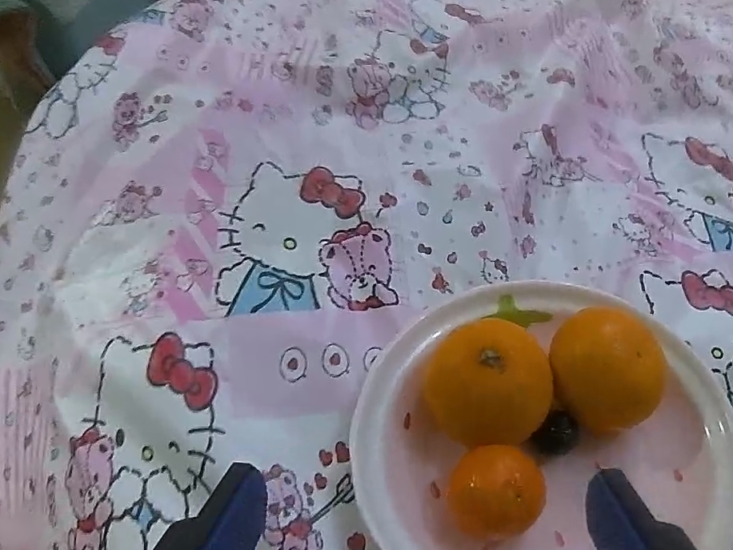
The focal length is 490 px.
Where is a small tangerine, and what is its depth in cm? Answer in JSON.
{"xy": [496, 491], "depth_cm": 19.5}
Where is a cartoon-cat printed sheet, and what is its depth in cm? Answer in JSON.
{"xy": [502, 150], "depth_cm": 33.8}
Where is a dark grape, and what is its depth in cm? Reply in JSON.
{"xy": [556, 432], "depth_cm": 23.3}
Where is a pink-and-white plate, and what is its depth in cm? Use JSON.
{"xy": [726, 471], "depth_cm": 21.2}
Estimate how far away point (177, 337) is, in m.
0.243
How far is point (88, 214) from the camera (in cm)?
28.6
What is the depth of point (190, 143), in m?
0.319
